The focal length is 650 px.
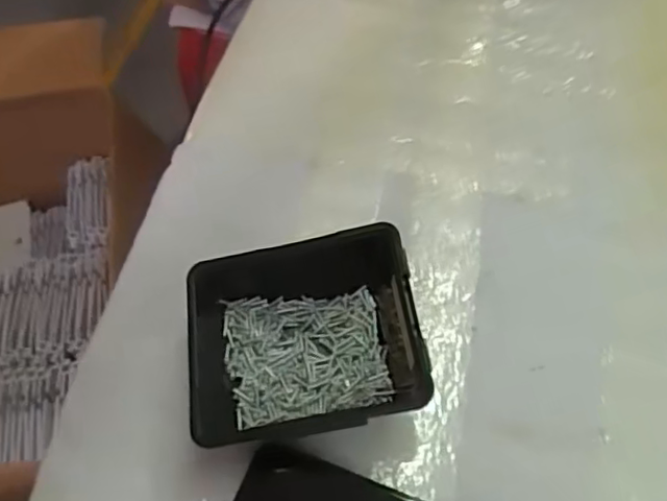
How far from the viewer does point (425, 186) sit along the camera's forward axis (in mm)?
531

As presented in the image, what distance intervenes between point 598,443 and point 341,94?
0.347 metres

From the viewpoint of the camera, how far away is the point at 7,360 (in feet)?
3.470

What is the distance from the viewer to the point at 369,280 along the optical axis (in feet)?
1.514

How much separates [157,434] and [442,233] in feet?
0.828

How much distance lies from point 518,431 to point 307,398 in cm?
13.8

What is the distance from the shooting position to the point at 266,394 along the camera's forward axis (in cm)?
42.3

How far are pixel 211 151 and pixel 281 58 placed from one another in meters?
0.121

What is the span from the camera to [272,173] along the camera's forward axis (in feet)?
1.783

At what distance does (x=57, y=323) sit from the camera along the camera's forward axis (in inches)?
42.43

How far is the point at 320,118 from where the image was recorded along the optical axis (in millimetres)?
569

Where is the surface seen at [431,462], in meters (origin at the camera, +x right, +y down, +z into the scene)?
(0.061, 0.131, 0.406)

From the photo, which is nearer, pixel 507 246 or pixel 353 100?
pixel 507 246

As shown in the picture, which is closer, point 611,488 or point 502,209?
point 611,488

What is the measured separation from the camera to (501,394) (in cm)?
43.5

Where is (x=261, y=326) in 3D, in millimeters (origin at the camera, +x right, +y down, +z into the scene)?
(-50, 52, 450)

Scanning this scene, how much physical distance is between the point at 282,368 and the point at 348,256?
8.7cm

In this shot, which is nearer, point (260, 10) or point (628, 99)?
point (628, 99)

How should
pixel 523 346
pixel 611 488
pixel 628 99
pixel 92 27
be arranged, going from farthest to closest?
pixel 92 27, pixel 628 99, pixel 523 346, pixel 611 488

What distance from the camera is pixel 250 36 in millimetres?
626

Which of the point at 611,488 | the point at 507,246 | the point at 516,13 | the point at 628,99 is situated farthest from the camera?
the point at 516,13

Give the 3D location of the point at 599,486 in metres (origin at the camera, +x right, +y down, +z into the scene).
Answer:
(0.163, 0.144, 0.401)

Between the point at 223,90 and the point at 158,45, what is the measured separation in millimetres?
707
